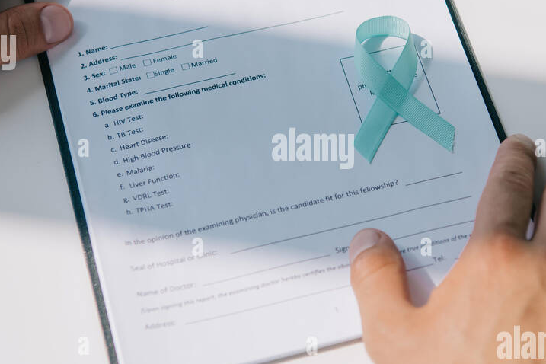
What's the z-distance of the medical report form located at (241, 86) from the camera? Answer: Close to 415 mm.
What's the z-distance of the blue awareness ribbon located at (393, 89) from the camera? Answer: Close to 410 mm.
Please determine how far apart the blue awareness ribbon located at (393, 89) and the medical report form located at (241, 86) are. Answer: Around 79 mm, point to point.
